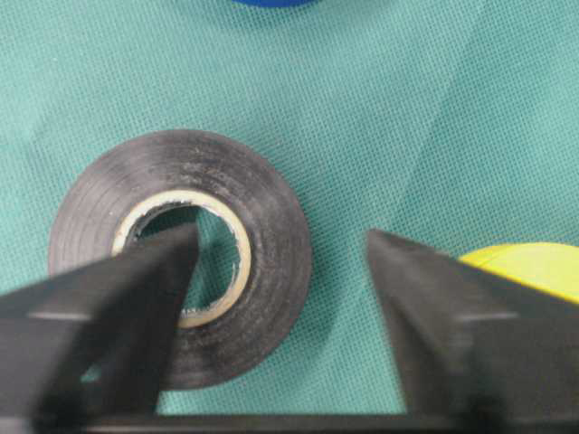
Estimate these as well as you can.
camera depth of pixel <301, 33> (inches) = 7.2
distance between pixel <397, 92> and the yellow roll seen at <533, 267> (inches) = 2.6
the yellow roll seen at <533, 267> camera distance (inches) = 6.6
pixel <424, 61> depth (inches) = 7.4
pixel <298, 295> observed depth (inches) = 6.3
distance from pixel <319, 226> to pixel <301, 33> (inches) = 2.4
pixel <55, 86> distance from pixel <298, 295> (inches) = 3.7
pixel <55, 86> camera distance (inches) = 6.9
